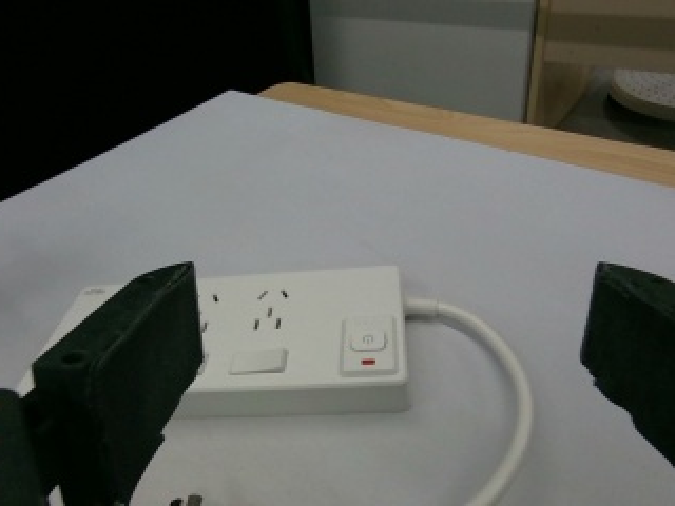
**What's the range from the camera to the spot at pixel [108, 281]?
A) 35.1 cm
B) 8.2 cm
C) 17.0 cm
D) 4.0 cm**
A) 35.1 cm

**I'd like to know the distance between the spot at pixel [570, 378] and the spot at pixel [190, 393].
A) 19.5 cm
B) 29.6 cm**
A) 19.5 cm

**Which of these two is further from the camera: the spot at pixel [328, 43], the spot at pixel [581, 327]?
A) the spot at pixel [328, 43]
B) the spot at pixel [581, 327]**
A) the spot at pixel [328, 43]

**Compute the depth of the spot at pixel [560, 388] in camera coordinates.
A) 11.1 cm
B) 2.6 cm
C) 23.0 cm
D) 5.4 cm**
C) 23.0 cm

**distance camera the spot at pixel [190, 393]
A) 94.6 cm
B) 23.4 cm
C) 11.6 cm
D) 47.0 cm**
B) 23.4 cm

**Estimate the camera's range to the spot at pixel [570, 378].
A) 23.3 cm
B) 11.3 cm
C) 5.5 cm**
A) 23.3 cm

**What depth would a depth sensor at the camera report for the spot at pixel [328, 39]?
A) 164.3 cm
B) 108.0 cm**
A) 164.3 cm

